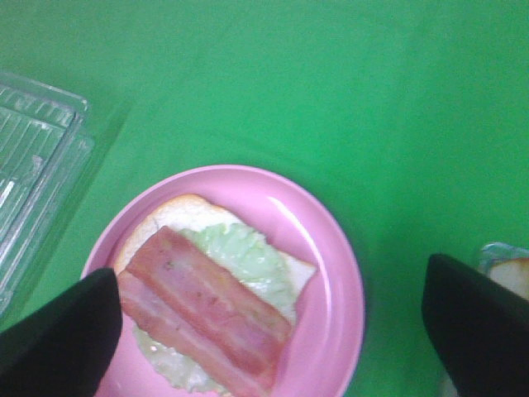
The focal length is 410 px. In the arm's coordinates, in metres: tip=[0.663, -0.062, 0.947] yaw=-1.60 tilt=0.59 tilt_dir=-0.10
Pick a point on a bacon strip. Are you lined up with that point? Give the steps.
Bacon strip: pixel (226, 316)
Going straight down, the gripper lands at: (245, 283)
Gap right in the picture ≈ -0.013 m
Gap up in the picture ≈ -0.023 m
Picture right, in the arm's axes = (cos(yaw), sin(yaw)) = (cos(-1.60), sin(-1.60)) = (-0.029, -1.000)
Picture up, in the arm's axes = (-sin(yaw), cos(yaw)) = (1.000, -0.029)
Move = gap right * picture right + gap up * picture up = -0.013 * (-0.029, -1.000) + (-0.023) * (1.000, -0.029) = (-0.023, 0.014) m
Target = tip + move = (0.663, -0.062) + (-0.023, 0.014) = (0.640, -0.048) m
Length of the move = sqrt((-0.023)^2 + 0.014^2) = 0.027 m
Lined up (within 0.02 m)? 0.027 >= 0.02, so no
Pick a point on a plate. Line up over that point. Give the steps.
Plate: pixel (322, 351)
Going straight down, the gripper lands at: (245, 283)
Gap right in the picture ≈ 0.057 m
Gap up in the picture ≈ -0.049 m
Picture right, in the arm's axes = (cos(yaw), sin(yaw)) = (cos(-1.60), sin(-1.60)) = (-0.029, -1.000)
Picture up, in the arm's axes = (-sin(yaw), cos(yaw)) = (1.000, -0.029)
Move = gap right * picture right + gap up * picture up = 0.057 * (-0.029, -1.000) + (-0.049) * (1.000, -0.029) = (-0.051, -0.056) m
Target = tip + move = (0.663, -0.062) + (-0.051, -0.056) = (0.612, -0.118) m
Length of the move = sqrt((-0.051)^2 + (-0.056)^2) = 0.076 m
Lined up before moving (within 0.02 m)? 0.076 >= 0.02, so no
